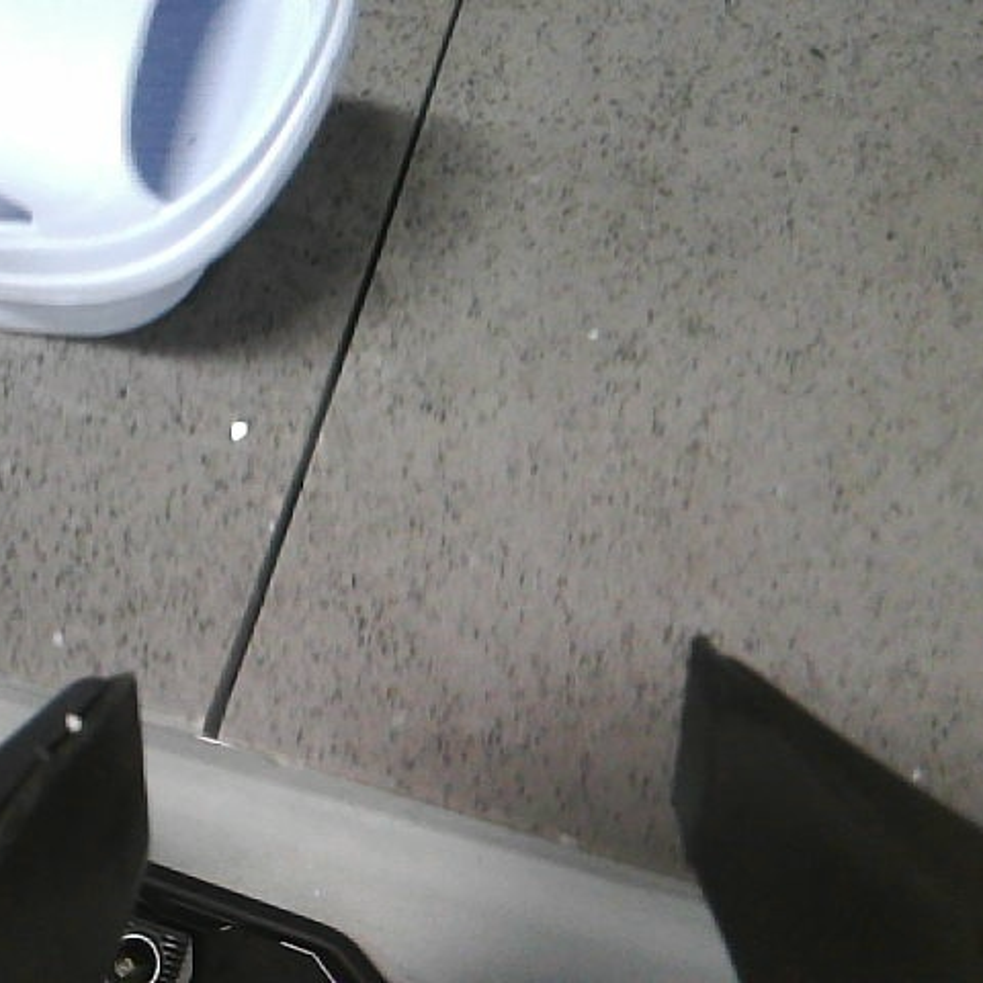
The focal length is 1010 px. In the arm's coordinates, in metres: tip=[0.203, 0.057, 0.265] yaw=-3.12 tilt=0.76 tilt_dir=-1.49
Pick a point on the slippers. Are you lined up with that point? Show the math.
Slippers: at (27, 164)
Where the gripper would land if it went straight down: (451, 833)
Error right in the picture ≈ -0.095 m
Error up in the picture ≈ 0.151 m
Picture right, in the arm's axes = (cos(yaw), sin(yaw)) = (cos(-3.12), sin(-3.12)) = (-1.000, -0.022)
Picture up, in the arm's axes = (-sin(yaw), cos(yaw)) = (0.022, -1.000)
Move = error right × picture right + error up × picture up = -0.095 × (-1.000, -0.022) + 0.151 × (0.022, -1.000) = (0.098, -0.149) m
New position = tip + move = (0.203, 0.057) + (0.098, -0.149) = (0.301, -0.092) m
Length of the move = √(0.098² + (-0.149)²) = 0.178 m
Lined up (within 0.02 m)? 0.178 ≥ 0.02, so no
